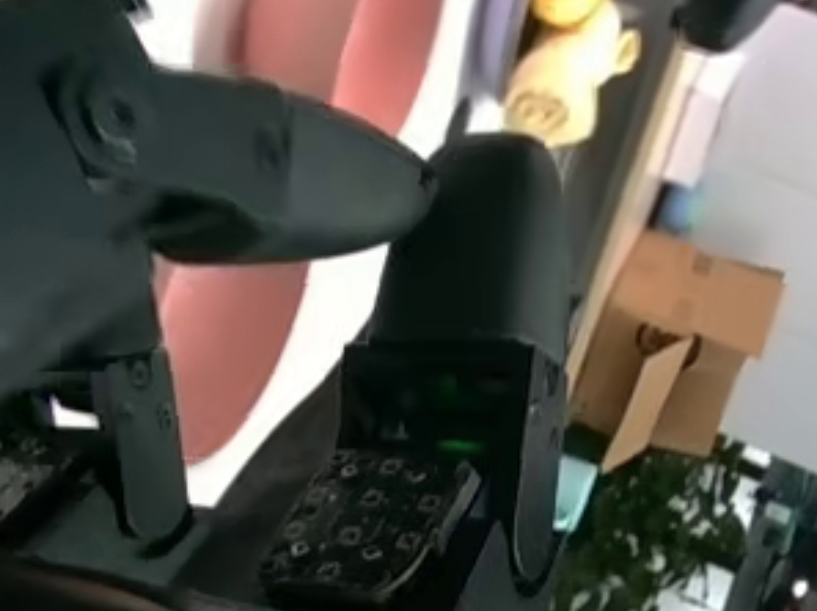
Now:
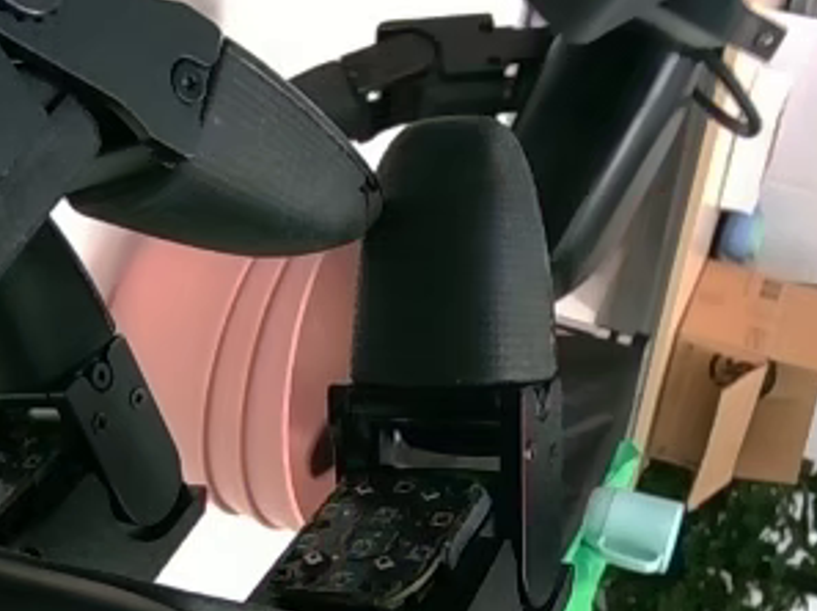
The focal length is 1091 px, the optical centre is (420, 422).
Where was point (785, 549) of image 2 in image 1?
[691, 518]
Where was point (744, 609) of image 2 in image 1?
[646, 573]
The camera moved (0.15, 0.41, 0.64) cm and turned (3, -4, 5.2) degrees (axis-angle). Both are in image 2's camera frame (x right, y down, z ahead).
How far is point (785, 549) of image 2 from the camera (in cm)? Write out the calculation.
Same point in image 1: (691, 518)
Lens distortion: small
With the camera's turn undone = (691, 518) rotated by (-3, 4, -5.2) degrees = (786, 549)
Disparity in x = 786 - 785 = 1 px, too small to triangulate
Depth ≈ 395.9 cm
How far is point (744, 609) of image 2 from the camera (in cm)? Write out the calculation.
Same point in image 1: (646, 573)
Lens distortion: small
With the camera's turn undone = (646, 573) rotated by (-3, 4, -5.2) degrees = (745, 610)
Disparity in x = 745 - 744 = 1 px, too small to triangulate
Depth ≈ 386.2 cm
